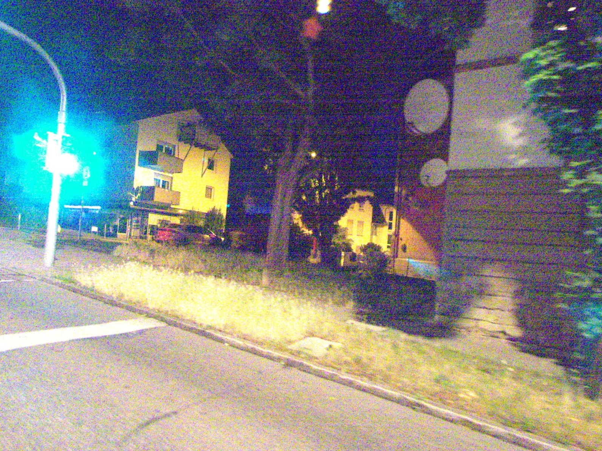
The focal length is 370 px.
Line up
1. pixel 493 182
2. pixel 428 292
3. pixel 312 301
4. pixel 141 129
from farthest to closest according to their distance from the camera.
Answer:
pixel 141 129 > pixel 428 292 > pixel 312 301 > pixel 493 182

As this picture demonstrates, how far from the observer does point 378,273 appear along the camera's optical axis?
1394 cm

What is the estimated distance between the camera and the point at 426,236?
66.0 feet

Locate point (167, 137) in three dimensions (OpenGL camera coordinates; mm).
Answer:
(-11327, 7178, -31647)

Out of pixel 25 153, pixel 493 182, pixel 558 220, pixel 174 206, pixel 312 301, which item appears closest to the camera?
pixel 558 220

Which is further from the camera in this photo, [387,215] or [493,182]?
[387,215]

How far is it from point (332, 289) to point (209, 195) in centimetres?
2874

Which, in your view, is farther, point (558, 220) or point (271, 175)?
point (271, 175)

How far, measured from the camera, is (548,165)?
6.51m

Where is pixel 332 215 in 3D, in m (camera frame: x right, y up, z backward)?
(1.85, 0.57, -22.04)

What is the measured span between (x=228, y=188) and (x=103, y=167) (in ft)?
38.4

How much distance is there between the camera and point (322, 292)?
9512mm

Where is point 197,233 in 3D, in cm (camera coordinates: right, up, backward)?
(-630, -47, -2246)

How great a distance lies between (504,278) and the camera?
667 cm

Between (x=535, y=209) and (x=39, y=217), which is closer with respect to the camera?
(x=535, y=209)

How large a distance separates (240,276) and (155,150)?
23771 millimetres

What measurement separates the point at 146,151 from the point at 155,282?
25.4m

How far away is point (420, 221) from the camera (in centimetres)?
2068

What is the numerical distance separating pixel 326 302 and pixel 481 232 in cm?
347

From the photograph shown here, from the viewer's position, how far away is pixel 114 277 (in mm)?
7534

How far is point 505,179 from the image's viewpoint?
6.77 meters

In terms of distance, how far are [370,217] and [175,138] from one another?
22.3 metres

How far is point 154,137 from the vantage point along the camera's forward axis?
30.5 m
